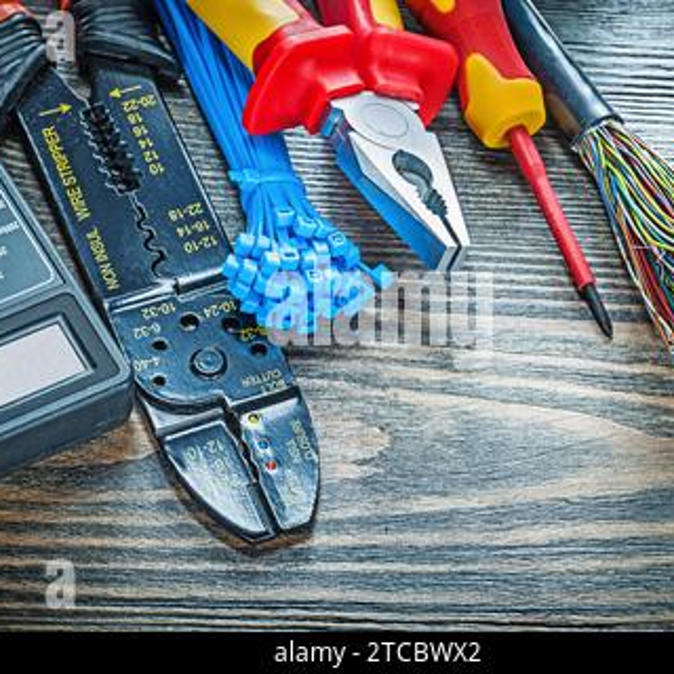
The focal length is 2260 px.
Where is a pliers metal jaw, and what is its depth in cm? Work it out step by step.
Pixel: (401, 173)
Opposite edges: (348, 97), (460, 262)
Size in the image = √((460 − 348)² + (262 − 97)²) = 199 px
Actual size ≈ 4.7 cm
Distance = focal length × actual size / size in the image = 2260 × 4.7 / 199 = 53.4 cm
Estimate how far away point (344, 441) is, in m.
0.517
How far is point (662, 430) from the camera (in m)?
0.528
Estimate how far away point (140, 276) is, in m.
0.526
